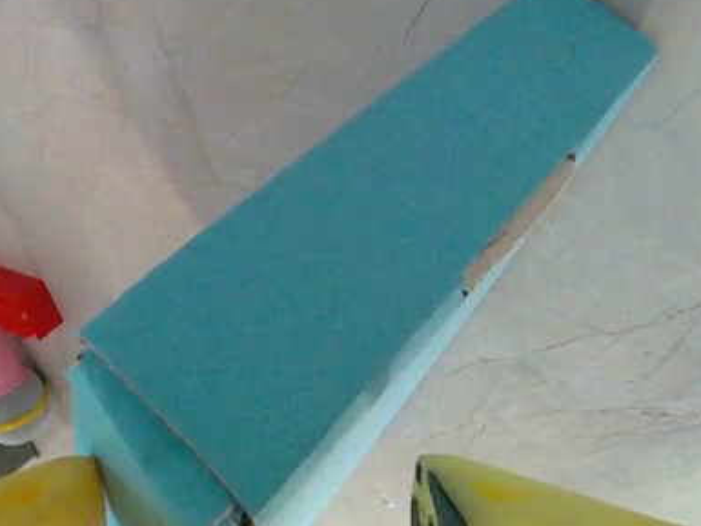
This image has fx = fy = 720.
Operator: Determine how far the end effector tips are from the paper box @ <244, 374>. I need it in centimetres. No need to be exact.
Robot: 2 cm
